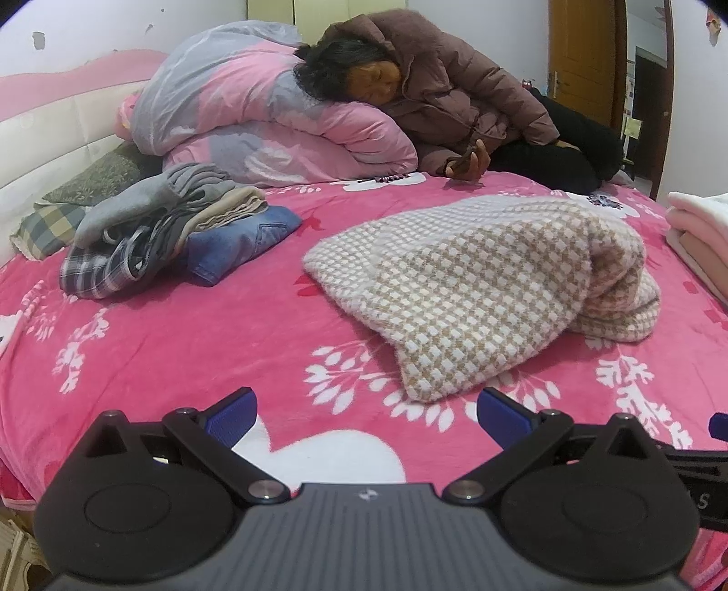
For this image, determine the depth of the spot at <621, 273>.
About 23.1 centimetres
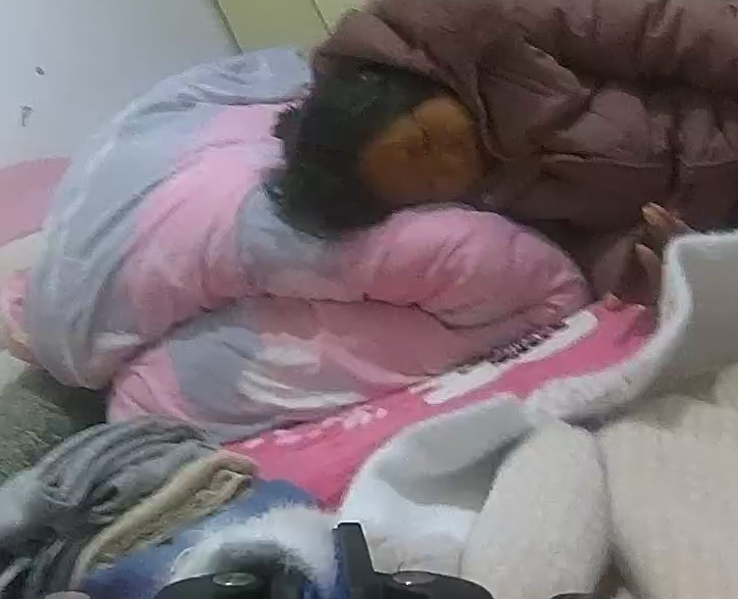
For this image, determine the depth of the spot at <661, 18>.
About 78.0 centimetres
